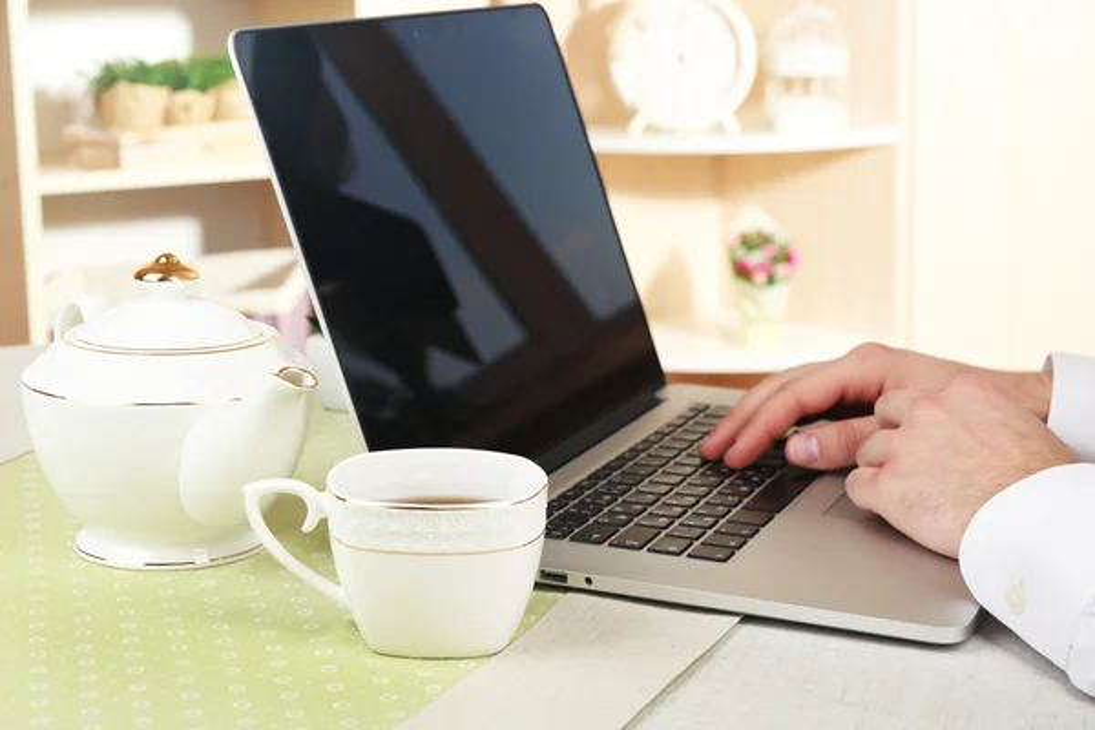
In the real scene, the laptop key at (x=782, y=491) and the teapot lid at (x=166, y=318) are separated by 13 in, point to point.
The camera's distance to the spot at (x=672, y=561) comes out to 43 in.
The laptop key at (x=782, y=491) and the white teacup at (x=424, y=544) differ in depth, and the closer of them is the white teacup.
Looking at the spot at (x=70, y=621) and the laptop keyboard at (x=676, y=495), the camera sits closer to the spot at (x=70, y=621).
Relative to the camera, the teapot lid at (x=166, y=318) sits at a depth of 43 in.
The nearer to the camera, of the spot at (x=6, y=446) and the white teapot at (x=165, y=422), is the white teapot at (x=165, y=422).
The camera is separated from the spot at (x=522, y=172) by 52 in.
